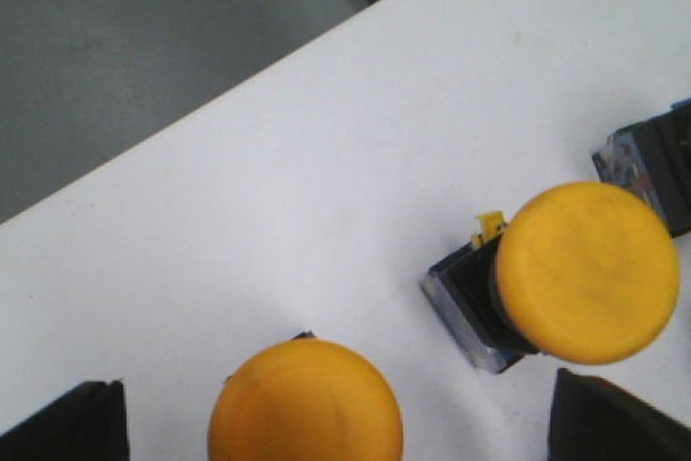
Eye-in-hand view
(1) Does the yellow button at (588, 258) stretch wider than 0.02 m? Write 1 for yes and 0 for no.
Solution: 1
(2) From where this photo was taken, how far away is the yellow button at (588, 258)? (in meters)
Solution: 0.131 m
